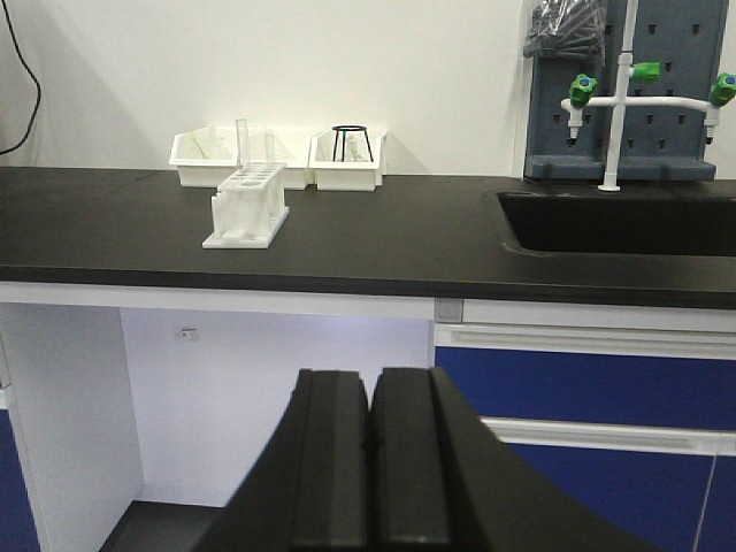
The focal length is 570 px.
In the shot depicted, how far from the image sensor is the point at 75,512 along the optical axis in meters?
1.124

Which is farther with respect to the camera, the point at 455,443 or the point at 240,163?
the point at 240,163

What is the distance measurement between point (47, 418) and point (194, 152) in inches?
25.60

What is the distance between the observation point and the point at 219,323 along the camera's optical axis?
1.235m

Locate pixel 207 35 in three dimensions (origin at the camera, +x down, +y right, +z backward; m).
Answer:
(-0.553, -0.397, -1.421)

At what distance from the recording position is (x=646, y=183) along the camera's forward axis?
1297 millimetres

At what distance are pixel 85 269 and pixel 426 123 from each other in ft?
2.960

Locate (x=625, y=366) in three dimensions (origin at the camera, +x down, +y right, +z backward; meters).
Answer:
(0.148, 0.348, -0.776)

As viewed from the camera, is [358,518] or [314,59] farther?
[314,59]

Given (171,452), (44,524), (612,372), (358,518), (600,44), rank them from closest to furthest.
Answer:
(358,518) < (612,372) < (44,524) < (600,44) < (171,452)

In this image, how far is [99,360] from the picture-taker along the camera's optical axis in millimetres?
1175

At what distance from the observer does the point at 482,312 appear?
77.1cm

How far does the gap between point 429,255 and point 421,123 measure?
2.212 ft

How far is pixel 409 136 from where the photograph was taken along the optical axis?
1443 millimetres

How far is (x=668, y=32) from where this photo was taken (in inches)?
50.19

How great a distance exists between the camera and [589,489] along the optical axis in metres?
0.838

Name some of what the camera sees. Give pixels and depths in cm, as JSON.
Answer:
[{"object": "rack", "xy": [247, 206], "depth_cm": 89.2}, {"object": "taller test tube", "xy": [242, 142], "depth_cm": 129.0}]

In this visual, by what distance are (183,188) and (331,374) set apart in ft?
4.201
